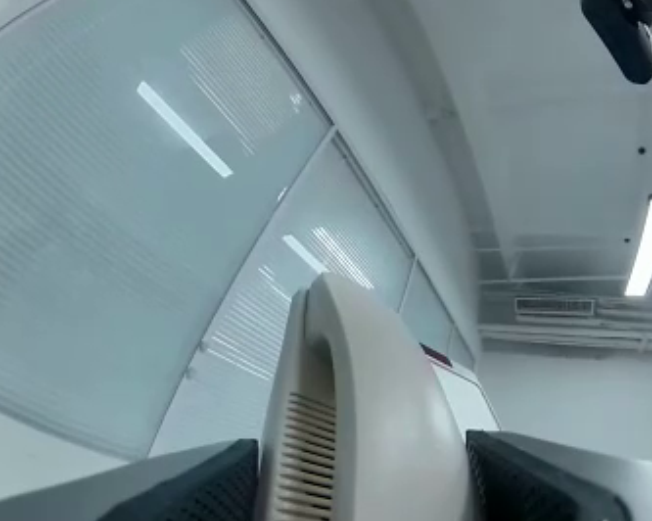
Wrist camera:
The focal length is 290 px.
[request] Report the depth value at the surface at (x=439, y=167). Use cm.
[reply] 243.2
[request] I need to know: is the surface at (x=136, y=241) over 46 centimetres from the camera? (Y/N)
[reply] Y.
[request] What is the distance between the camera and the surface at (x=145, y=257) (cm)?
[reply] 79.1
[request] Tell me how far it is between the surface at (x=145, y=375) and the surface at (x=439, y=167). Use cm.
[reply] 252.9
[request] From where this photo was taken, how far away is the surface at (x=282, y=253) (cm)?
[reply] 116.7
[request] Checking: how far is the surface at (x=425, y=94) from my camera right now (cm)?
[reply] 212.7
